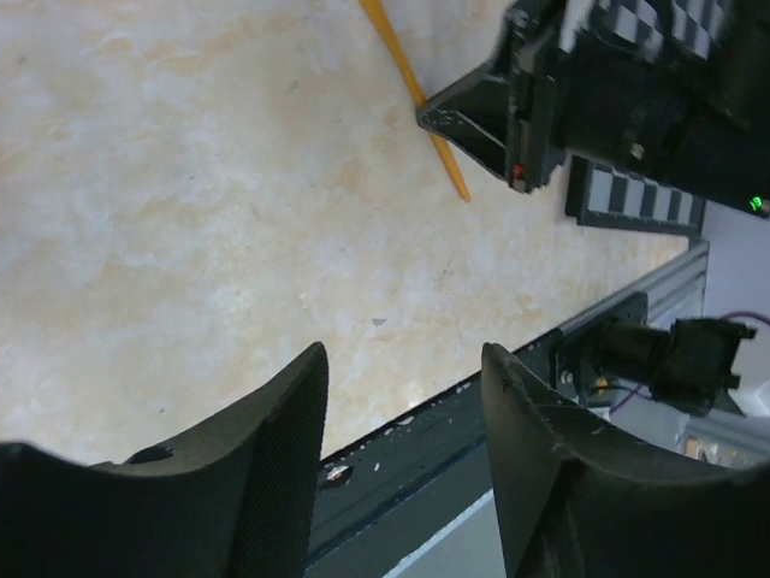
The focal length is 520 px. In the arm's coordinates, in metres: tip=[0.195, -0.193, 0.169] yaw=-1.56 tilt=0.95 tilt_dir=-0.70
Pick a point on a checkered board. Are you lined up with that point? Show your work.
Checkered board: pixel (621, 201)
Spot straight below the gripper: (193, 278)
Gap right in the image ≈ 0.418 m
Gap up in the image ≈ 0.030 m
Image right, in the arm's axes = (cos(yaw), sin(yaw)) = (cos(-1.56), sin(-1.56)) = (0.011, -1.000)
Image up, in the arm's axes = (-sin(yaw), cos(yaw)) = (1.000, 0.011)
Move = gap right × image right + gap up × image up = 0.418 × (0.011, -1.000) + 0.030 × (1.000, 0.011) = (0.035, -0.418) m
Target = tip + move = (0.195, -0.193) + (0.035, -0.418) = (0.230, -0.611) m
Distance to move = √(0.035² + (-0.418)²) = 0.419 m
Lined up (within 0.02 m)? 0.419 ≥ 0.02, so no
